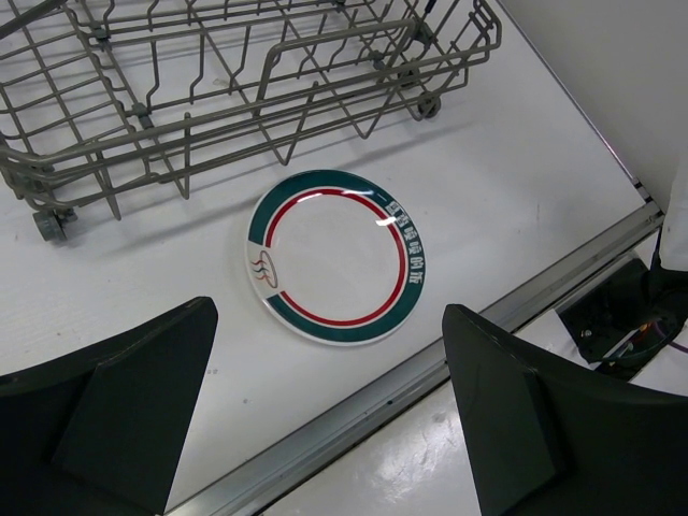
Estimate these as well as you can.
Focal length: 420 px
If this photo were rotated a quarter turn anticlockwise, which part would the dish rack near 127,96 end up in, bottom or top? bottom
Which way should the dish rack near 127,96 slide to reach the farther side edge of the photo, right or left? right
